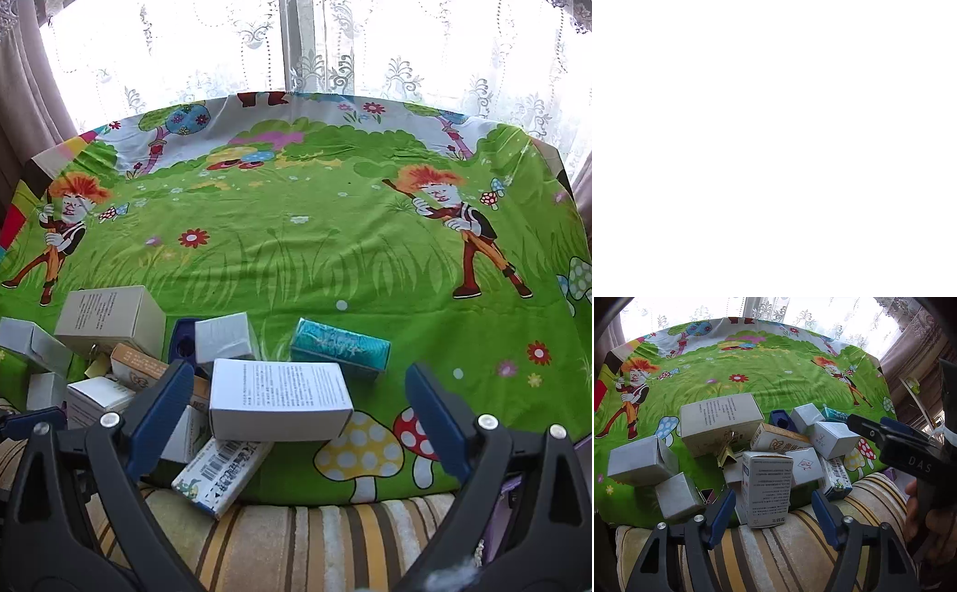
Of the point at (x=660, y=390) and the orange-and-white box at (x=778, y=440), the lower depth value goes to the orange-and-white box at (x=778, y=440).
The actual distance between the green cartoon cloth at (x=775, y=372) and the orange-and-white box at (x=778, y=440) is close to 22.2 centimetres.
Along the camera's viewing axis, the point at (x=766, y=488) is 11.7 centimetres out.
The camera sees the point at (x=825, y=405) at a depth of 27.2 centimetres.
distance from the large beige box at (x=720, y=423) to the point at (x=825, y=405) is roughly 22.4 centimetres
The 3D distance between the point at (x=796, y=571) and the point at (x=766, y=488) comes to 7.7 centimetres.
